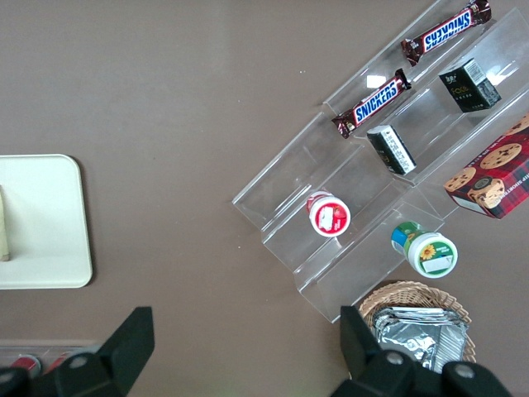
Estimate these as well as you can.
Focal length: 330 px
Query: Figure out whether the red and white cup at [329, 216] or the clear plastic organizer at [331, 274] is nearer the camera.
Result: the red and white cup
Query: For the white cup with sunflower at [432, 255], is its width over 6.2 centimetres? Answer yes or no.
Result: no
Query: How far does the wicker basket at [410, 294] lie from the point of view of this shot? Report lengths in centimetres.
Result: around 61.6 centimetres
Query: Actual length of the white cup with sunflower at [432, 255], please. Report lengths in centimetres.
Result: around 8.6 centimetres
